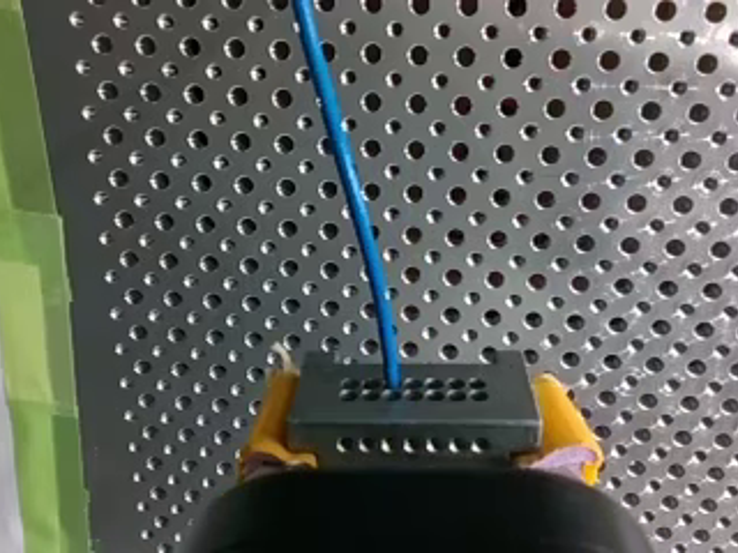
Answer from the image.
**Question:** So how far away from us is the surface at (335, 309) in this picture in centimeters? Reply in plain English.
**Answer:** From the viewpoint of this photo, the surface at (335, 309) is 35.1 centimeters away.

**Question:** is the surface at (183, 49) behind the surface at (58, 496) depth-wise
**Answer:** no

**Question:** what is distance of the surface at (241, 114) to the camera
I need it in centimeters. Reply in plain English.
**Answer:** From the viewpoint of this photo, the surface at (241, 114) is 31.9 centimeters away.

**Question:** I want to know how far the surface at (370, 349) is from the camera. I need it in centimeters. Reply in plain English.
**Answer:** The distance between the lens and the surface at (370, 349) is 35.4 centimeters.

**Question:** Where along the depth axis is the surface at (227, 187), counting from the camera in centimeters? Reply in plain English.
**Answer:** From where the picture was taken, the surface at (227, 187) is about 33.2 centimeters away.

